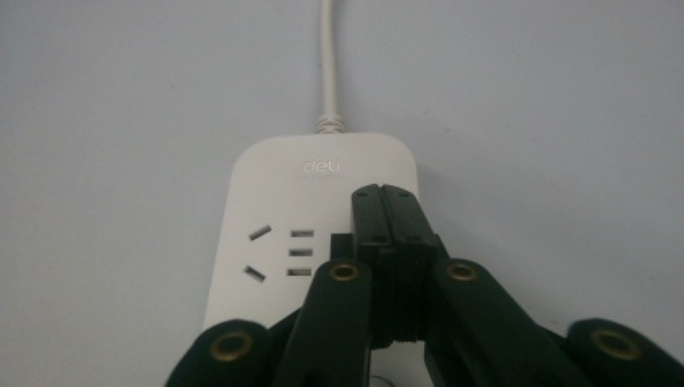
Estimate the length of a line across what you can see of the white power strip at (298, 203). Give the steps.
True size ~ 8.3 cm
Endpoints: (212, 286), (372, 134)
Apparent size = sqrt((372 - 212)**2 + (286 - 134)**2) = 221 px
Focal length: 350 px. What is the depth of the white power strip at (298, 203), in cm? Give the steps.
Depth = focal length * true size / apparent size = 350 * 8.3 / 221 = 13.1 cm
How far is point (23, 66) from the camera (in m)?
0.221
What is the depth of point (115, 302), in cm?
14.5
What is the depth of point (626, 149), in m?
0.157
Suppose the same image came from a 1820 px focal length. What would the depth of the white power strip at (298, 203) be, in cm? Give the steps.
Depth = focal length * true size / apparent size = 1820 * 8.3 / 221 = 68.4 cm
